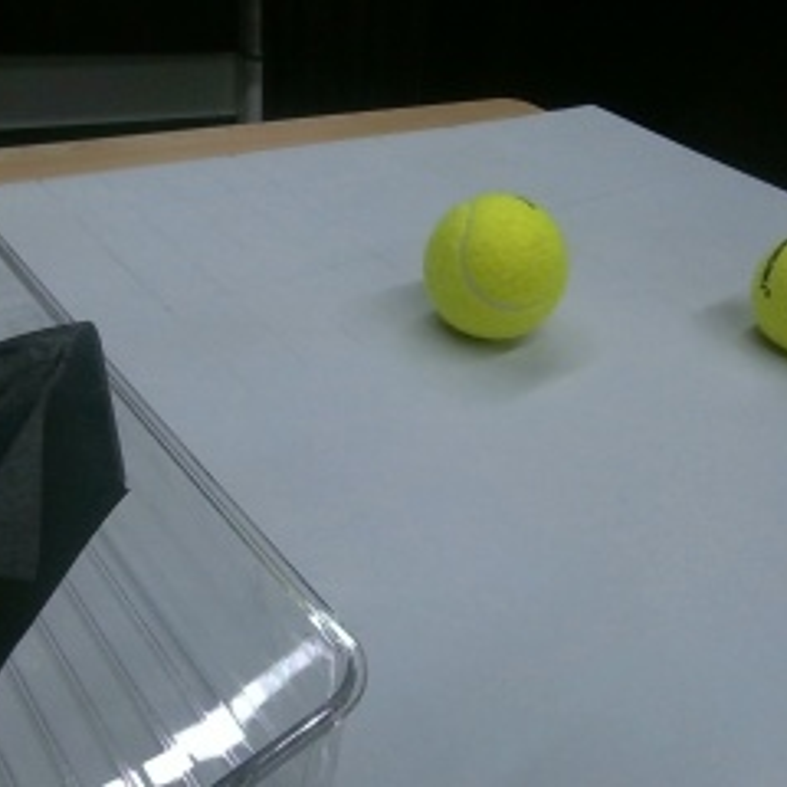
Along the horizontal axis of the image, is the tennis ball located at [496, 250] left or right of the box located at [181, 680]?
Answer:
right
Direction in the image for moving the box located at [181, 680] to the tennis ball? Answer up or down.
Answer:
up
i need to know: does the box located at [181, 680] go farther from the camera or closer to the camera when it's moved to the tennis ball?
Answer:
farther
